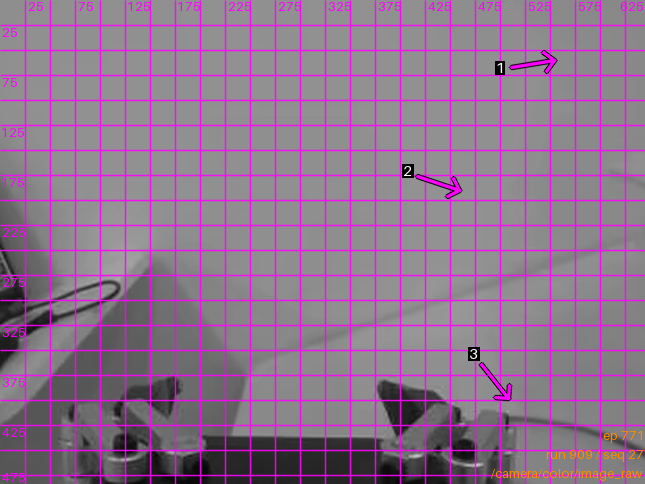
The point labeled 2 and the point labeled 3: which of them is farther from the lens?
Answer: the point labeled 2
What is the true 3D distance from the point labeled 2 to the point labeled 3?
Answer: 10.4in
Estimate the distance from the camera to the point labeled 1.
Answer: 23.7in
